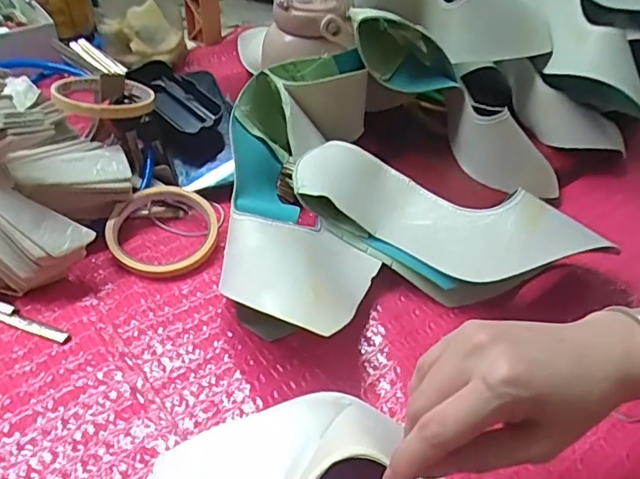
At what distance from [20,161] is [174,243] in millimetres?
134

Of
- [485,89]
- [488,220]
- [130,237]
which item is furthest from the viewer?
[485,89]

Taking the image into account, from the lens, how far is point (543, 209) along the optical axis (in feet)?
1.371

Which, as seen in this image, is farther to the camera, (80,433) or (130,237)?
(130,237)

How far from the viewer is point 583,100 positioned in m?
0.587

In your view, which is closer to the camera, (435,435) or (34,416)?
(435,435)

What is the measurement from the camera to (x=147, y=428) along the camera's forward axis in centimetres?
33.2

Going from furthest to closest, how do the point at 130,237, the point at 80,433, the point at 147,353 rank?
the point at 130,237 → the point at 147,353 → the point at 80,433

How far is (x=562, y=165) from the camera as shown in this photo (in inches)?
22.40

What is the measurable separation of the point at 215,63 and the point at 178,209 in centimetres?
25.2

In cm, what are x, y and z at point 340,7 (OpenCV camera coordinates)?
(2.0, -23.7, 54.7)

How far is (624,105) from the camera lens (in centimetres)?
58.2

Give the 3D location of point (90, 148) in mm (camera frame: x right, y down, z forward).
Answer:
(-197, -78, 460)

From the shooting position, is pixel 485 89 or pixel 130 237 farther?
pixel 485 89

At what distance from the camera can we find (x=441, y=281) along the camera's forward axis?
415 mm

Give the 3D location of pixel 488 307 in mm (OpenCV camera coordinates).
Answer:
(135, 55, 429)

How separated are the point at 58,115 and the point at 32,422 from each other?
0.844ft

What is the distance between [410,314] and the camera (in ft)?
1.362

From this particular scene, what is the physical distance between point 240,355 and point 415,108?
37.0 centimetres

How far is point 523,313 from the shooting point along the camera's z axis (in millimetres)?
432

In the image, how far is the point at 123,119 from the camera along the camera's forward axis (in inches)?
18.79

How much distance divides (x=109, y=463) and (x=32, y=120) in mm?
240

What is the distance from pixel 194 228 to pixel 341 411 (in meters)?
0.236
